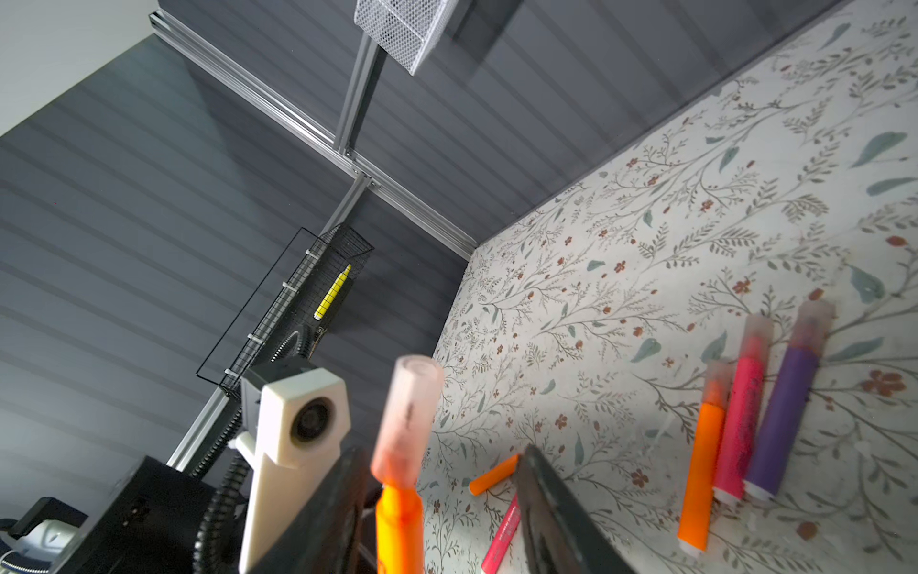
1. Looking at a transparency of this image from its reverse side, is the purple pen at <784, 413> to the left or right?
Left
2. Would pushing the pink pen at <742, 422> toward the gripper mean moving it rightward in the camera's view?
No
